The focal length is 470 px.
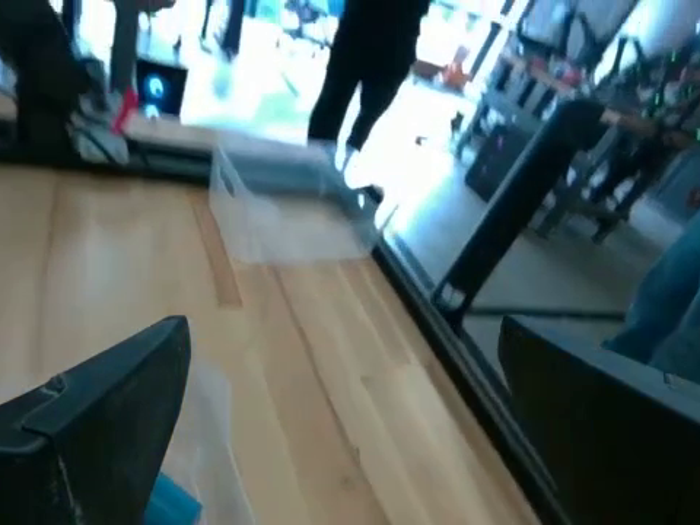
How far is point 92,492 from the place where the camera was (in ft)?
0.21

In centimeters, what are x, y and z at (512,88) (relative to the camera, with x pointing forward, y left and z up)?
(372.1, -123.7, 133.5)

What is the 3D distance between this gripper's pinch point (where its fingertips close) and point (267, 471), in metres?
0.25

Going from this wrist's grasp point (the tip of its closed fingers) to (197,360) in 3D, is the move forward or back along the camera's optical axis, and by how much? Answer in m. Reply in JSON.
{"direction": "forward", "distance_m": 0.256}

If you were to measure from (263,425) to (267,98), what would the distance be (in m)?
3.44

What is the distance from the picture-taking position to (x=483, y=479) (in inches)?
15.26

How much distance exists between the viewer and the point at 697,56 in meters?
3.46

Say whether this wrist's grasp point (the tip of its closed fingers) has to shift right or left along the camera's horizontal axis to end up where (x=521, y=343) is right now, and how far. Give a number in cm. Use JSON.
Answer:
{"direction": "right", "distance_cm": 3.4}

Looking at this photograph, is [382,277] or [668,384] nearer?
[668,384]

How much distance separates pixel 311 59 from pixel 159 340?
5.07m

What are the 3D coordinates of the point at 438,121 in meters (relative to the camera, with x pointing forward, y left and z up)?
(4.468, -0.808, 1.306)

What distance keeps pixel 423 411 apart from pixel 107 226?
0.34 m

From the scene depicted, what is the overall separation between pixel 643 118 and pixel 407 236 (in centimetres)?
208.5

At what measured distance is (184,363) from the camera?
10.0 centimetres

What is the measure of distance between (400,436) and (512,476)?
0.331 ft

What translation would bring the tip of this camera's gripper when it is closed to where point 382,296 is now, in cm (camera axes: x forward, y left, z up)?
(42.2, -3.3, -2.0)

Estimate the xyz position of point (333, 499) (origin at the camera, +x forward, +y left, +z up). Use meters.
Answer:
(0.323, 0.012, -0.162)

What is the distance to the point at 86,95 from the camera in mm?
475

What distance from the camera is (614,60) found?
3.48 meters

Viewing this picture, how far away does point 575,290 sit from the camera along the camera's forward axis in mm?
2894

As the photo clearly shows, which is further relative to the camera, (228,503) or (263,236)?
(263,236)

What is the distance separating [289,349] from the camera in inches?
16.34

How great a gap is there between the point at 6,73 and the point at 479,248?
5.024 feet

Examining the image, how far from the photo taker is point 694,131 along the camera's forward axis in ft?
11.90

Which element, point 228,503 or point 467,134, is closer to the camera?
point 228,503

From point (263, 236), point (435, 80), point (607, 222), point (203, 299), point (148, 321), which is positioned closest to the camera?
point (148, 321)

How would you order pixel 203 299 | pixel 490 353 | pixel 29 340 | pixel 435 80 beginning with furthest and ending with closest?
1. pixel 435 80
2. pixel 490 353
3. pixel 203 299
4. pixel 29 340
